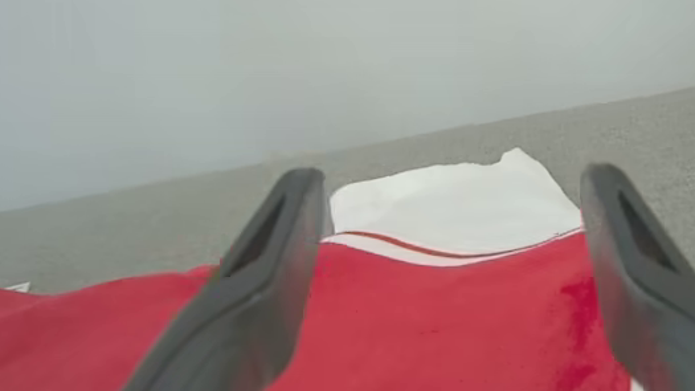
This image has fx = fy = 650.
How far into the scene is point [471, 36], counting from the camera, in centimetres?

63.8 cm

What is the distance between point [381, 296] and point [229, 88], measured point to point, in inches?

17.4 in

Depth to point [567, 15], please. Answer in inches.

23.9 in

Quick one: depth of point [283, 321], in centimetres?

9.3 cm

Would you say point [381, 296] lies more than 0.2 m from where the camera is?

yes

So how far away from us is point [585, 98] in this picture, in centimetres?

64.5 cm

